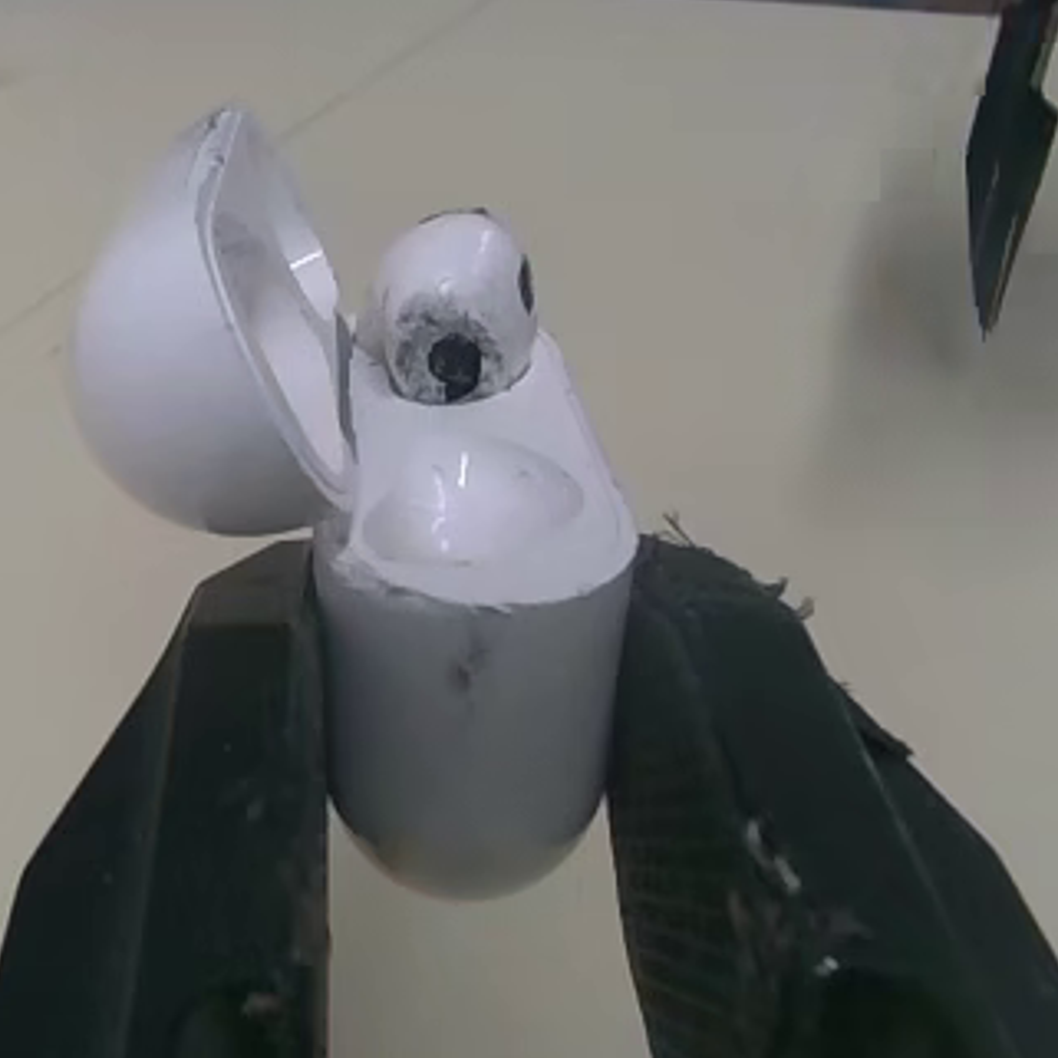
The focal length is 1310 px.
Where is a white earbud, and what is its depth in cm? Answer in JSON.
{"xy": [453, 301], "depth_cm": 8.4}
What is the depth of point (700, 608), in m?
0.076
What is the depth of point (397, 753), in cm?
7.9
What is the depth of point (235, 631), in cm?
7.5
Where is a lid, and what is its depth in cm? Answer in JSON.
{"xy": [209, 334], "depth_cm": 7.7}
